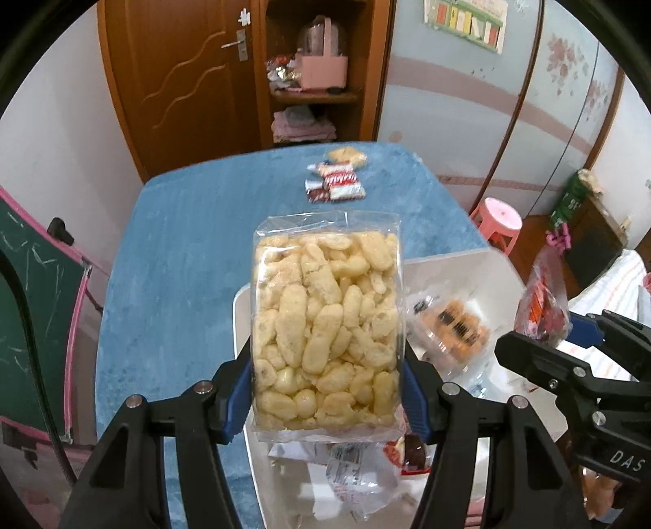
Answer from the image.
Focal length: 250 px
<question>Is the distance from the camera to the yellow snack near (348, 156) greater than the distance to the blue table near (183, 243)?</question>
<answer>yes</answer>
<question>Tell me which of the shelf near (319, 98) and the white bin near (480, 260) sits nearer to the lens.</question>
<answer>the white bin</answer>
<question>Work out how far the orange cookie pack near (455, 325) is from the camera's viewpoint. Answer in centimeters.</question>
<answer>23.1 centimeters</answer>
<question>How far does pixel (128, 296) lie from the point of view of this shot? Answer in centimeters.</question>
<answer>29.7 centimeters</answer>
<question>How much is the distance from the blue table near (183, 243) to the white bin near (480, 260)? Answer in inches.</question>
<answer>16.9 inches</answer>
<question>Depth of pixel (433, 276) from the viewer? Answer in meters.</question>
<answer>0.268 meters</answer>
